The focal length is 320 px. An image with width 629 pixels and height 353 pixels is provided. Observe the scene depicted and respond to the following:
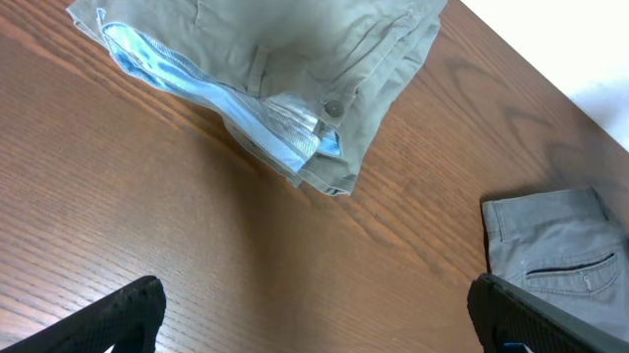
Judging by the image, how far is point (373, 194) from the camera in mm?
352

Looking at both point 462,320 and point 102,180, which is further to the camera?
point 462,320

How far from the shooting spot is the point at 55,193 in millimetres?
251

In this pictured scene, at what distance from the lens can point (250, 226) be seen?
30.1cm

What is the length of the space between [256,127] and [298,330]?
0.632 feet

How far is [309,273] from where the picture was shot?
1.034ft

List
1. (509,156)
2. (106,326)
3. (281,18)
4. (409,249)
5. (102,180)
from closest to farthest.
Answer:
(106,326)
(102,180)
(281,18)
(409,249)
(509,156)

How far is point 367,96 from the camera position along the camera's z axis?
0.319m

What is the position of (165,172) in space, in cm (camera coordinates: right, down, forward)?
(-12.9, -0.3, 28.0)

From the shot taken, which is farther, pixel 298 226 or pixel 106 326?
pixel 298 226

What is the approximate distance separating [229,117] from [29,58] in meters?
0.161

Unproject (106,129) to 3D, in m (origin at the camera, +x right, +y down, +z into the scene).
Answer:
(-0.172, -0.039, 0.268)

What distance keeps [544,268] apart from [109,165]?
0.487 m

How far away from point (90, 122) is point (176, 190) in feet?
0.285

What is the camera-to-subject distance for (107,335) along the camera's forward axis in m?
0.071

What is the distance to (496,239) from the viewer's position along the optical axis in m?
0.398

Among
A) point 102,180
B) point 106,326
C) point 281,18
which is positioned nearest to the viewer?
point 106,326

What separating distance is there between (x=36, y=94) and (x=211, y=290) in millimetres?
210

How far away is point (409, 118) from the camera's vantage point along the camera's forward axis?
38.2 cm

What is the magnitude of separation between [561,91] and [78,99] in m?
0.628

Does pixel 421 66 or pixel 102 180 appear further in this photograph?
pixel 421 66

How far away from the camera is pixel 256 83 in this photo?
0.289 metres

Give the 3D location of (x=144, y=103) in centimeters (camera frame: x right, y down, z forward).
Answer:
(-14.8, -6.3, 28.2)
